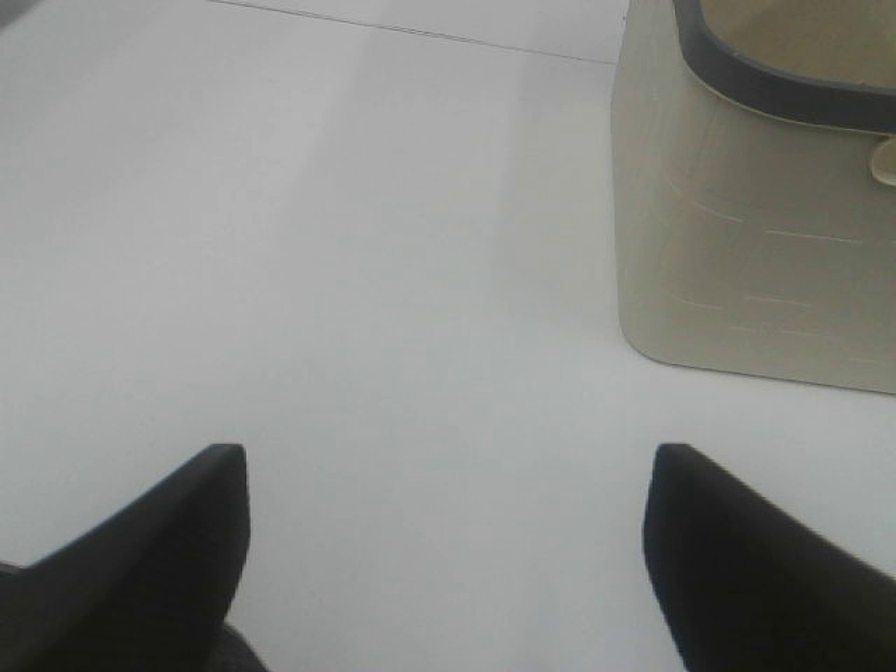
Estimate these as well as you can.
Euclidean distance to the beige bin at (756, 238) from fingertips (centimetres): 29
